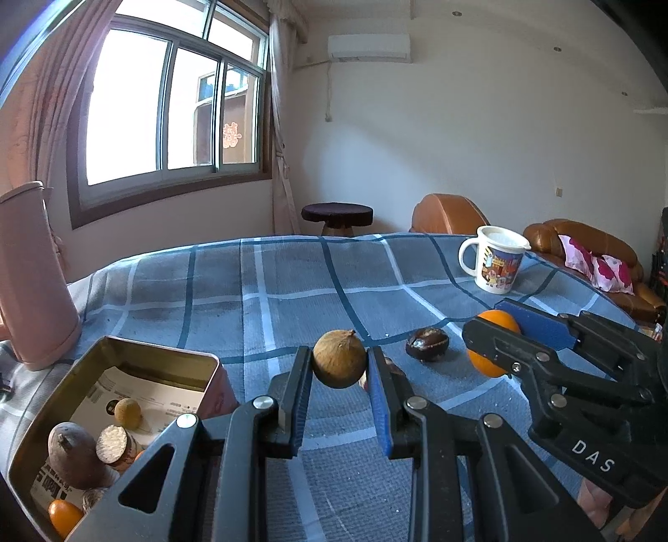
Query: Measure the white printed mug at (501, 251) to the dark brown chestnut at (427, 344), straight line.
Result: Roughly 9.1 inches
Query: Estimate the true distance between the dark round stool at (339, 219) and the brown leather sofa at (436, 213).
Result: Roughly 34.8 inches
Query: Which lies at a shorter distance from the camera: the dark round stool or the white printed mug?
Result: The white printed mug
